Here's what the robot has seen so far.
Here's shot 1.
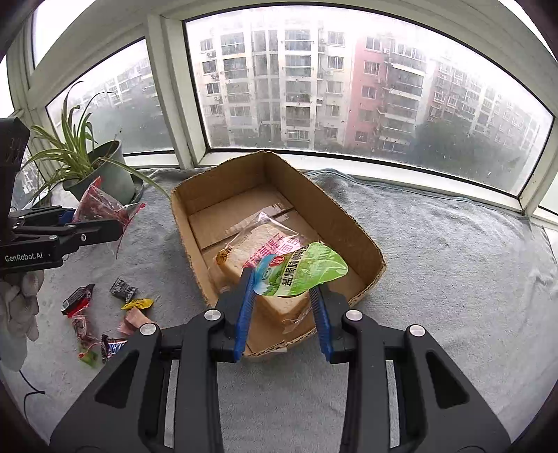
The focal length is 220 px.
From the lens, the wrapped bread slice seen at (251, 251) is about 22.8 centimetres away.
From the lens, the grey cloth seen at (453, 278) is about 23.0 centimetres away.
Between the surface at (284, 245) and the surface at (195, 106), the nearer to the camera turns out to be the surface at (284, 245).
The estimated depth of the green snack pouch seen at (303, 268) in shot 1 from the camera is 10.3 centimetres.
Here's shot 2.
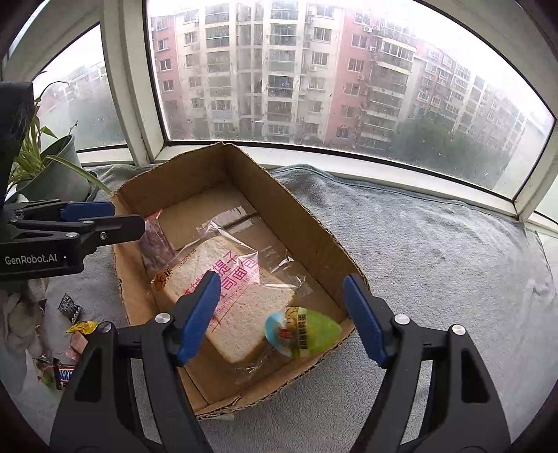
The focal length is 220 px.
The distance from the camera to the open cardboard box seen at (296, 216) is 20.2 centimetres.
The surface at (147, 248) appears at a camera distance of 17.8 centimetres.
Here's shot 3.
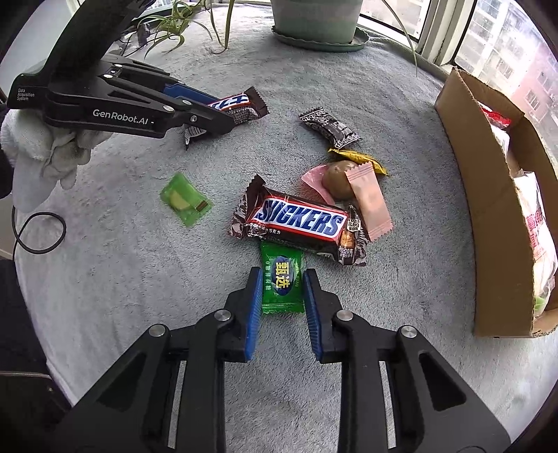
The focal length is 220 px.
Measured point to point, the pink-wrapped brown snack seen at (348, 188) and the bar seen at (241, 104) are 10.8 centimetres apart.
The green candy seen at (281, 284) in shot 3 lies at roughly 11.8 centimetres from the camera.
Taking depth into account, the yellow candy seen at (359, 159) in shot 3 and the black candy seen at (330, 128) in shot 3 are 4.0 centimetres apart.
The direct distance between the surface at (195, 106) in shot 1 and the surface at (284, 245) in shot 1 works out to 31.0 centimetres.
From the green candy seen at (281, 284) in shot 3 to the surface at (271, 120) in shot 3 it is 13.4 centimetres.
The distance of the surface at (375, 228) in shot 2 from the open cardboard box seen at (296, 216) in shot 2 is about 12.5 centimetres.
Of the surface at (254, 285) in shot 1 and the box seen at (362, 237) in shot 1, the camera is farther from the box seen at (362, 237) in shot 1.
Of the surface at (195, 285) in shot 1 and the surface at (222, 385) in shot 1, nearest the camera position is the surface at (222, 385) in shot 1.
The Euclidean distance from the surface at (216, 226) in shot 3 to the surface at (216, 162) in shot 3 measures 5.3 centimetres.
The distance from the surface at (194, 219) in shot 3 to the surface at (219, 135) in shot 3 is 7.6 centimetres.
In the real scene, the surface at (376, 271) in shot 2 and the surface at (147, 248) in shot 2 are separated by 24.2 centimetres, point to point.
